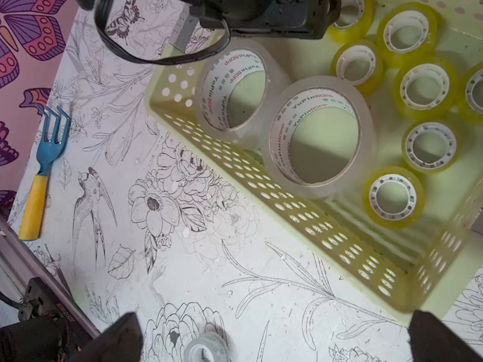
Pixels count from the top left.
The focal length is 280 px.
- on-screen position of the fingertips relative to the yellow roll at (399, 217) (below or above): Below.
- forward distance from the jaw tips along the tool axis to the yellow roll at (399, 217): 0.130 metres.
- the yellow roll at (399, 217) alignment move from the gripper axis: Right: 0.100 metres, down: 0.048 metres.
